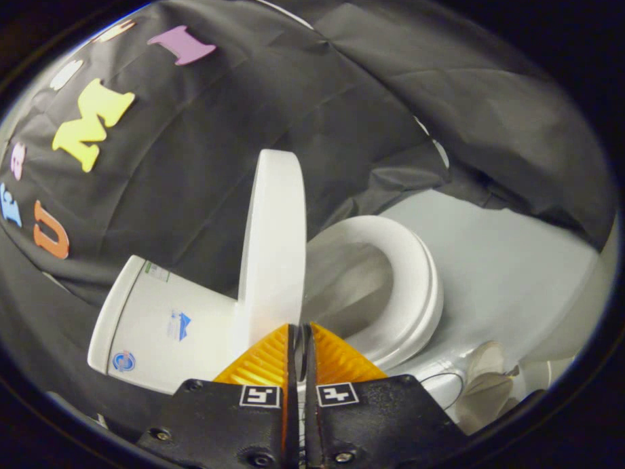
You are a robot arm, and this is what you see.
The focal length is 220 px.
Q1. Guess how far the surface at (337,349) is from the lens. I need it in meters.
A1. 0.103 meters.

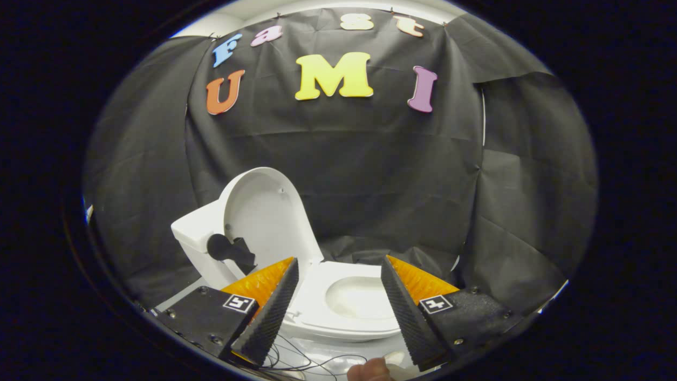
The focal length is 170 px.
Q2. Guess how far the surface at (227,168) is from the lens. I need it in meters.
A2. 1.000 meters.

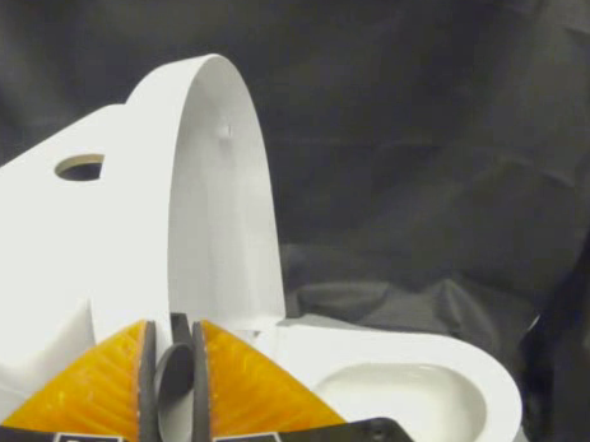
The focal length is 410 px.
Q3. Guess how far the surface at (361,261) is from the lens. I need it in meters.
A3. 1.225 meters.

